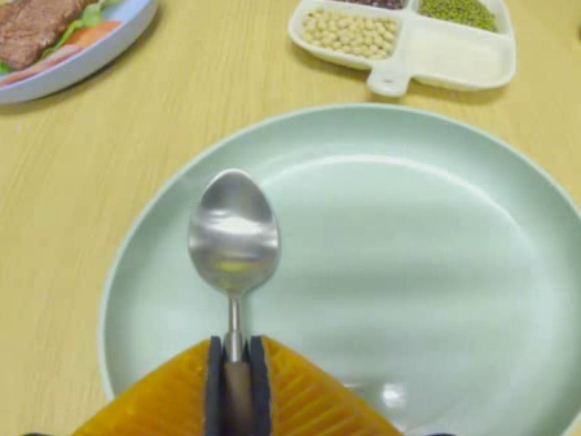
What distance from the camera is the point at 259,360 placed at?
129 mm

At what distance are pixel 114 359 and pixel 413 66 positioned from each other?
9.81 inches

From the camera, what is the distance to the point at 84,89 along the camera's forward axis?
25.8cm

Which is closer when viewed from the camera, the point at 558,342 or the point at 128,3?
the point at 558,342

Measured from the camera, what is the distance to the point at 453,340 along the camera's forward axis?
0.160 meters

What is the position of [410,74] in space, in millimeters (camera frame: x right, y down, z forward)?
(76, -99, 236)

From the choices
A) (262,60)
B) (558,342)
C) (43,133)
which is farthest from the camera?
(262,60)

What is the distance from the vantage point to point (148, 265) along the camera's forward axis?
166mm

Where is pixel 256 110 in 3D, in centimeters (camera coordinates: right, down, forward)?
(-2.0, -7.3, 24.1)

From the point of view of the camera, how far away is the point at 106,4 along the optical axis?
0.964ft

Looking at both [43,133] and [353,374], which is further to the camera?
[43,133]

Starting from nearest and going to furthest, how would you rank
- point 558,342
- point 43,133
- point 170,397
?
1. point 170,397
2. point 558,342
3. point 43,133

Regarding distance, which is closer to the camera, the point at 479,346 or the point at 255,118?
the point at 479,346

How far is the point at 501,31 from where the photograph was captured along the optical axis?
265 millimetres

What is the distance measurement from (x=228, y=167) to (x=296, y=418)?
0.132 metres

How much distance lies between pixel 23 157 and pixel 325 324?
0.693 feet

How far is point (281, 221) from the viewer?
0.634ft

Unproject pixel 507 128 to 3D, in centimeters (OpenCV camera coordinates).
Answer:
(13.7, -5.8, 22.9)

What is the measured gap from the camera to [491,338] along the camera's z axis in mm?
158

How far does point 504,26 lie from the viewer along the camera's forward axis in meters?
0.264

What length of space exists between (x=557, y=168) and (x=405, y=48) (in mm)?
135

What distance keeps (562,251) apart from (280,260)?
0.436ft

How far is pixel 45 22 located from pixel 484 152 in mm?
335
